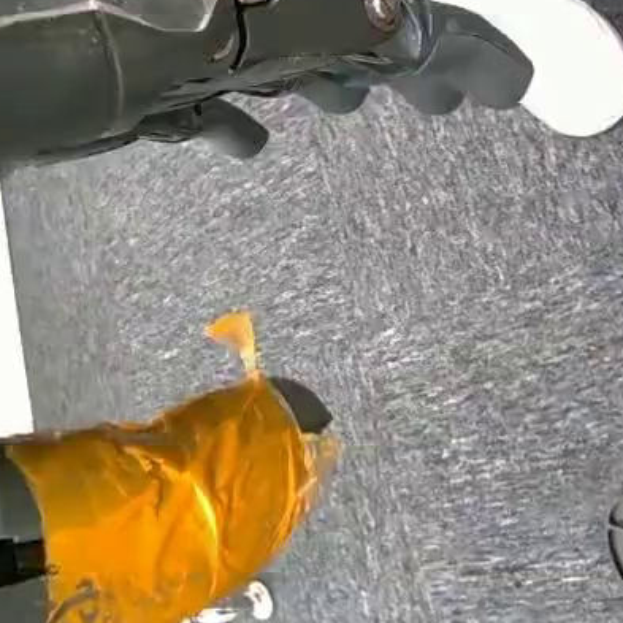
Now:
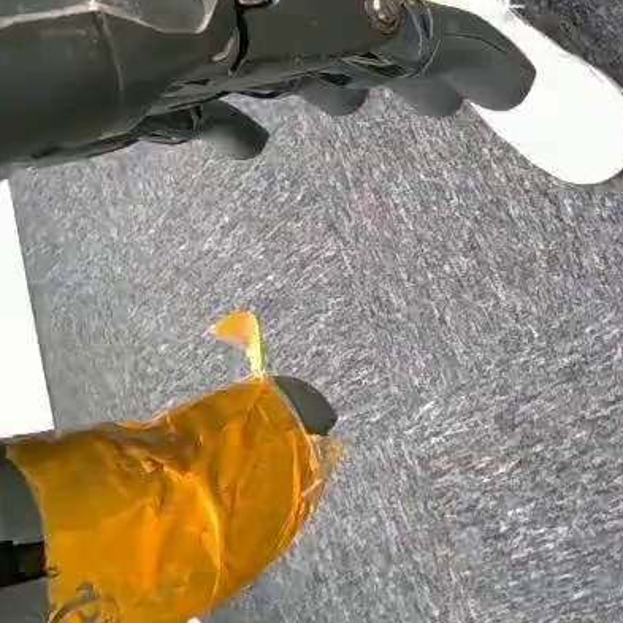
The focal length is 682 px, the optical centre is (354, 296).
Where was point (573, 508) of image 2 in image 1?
[513, 444]
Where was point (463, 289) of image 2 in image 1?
[438, 223]
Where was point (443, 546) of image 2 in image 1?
[386, 464]
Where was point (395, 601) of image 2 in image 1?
[335, 509]
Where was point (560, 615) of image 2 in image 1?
[486, 538]
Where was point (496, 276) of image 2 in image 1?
[473, 215]
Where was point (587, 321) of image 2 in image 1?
[553, 270]
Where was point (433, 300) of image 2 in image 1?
[407, 230]
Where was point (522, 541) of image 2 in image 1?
[461, 468]
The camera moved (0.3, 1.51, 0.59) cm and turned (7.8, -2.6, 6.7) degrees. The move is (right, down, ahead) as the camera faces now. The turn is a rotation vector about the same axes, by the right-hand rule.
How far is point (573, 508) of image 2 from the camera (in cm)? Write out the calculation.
In image 1: (513, 444)
Lens distortion: small
With the camera's turn undone = (513, 444) rotated by (-7.8, 2.6, -6.7) degrees = (576, 524)
Shift in y = 524 - 508 = 16 px
Pixels from centre = 524 - 296 = 228 px
Depth = (focal length · move down - pixels from centre · move ahead) / shift = (682 · 1.51 - 228 · 0.59) / 16 = (1029.82 - 134.52) / 16 = 895.3 / 16 = 56.0 cm
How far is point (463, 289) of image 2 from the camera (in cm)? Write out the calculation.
In image 1: (438, 223)
Lens distortion: small
With the camera's turn undone = (438, 223) rotated by (-7.8, 2.6, -6.7) degrees = (465, 305)
Shift in y = 305 - 289 = 16 px
Pixels from centre = 305 - 296 = 9 px
Depth = (focal length · move down - pixels from centre · move ahead) / shift = (682 · 1.51 - 9 · 0.59) / 16 = (1029.82 - 5.31) / 16 = 1024.51 / 16 = 64.0 cm
